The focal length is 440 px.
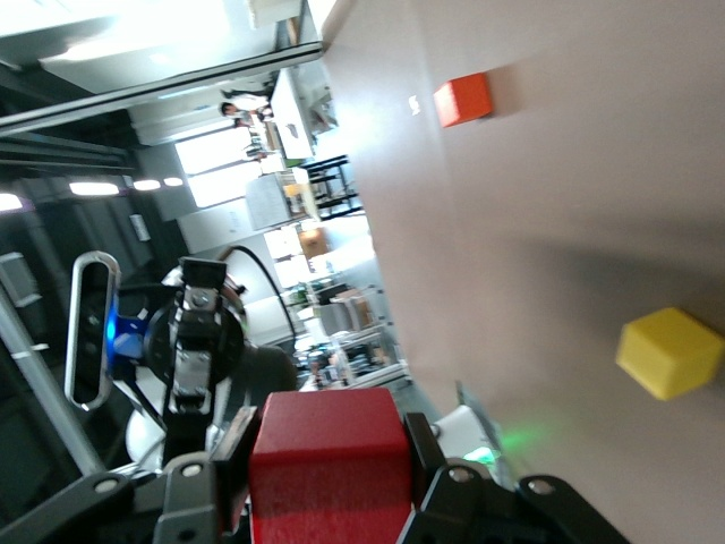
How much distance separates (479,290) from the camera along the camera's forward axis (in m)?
0.786

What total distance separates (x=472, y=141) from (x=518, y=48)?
173 mm

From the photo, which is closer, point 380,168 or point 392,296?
point 380,168

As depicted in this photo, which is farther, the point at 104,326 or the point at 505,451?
the point at 505,451

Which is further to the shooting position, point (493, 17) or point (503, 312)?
point (503, 312)

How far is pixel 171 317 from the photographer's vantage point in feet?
1.057

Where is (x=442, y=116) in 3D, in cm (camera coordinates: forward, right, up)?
(59.1, 10.4, 21.3)

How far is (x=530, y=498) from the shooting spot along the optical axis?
103 millimetres

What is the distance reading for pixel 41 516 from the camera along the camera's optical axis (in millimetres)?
98

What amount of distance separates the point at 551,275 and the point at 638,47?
0.280m

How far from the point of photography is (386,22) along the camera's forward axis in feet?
2.648

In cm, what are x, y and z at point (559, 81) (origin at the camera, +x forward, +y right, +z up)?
(42.9, 19.1, 19.0)

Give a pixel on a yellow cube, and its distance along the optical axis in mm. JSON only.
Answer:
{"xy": [670, 353], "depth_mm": 343}

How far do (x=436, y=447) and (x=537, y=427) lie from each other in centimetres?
68.6

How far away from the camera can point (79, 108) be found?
125.9 centimetres

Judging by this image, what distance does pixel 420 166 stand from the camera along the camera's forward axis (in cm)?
87.1

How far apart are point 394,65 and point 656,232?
621 millimetres

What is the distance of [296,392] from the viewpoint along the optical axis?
0.585 feet
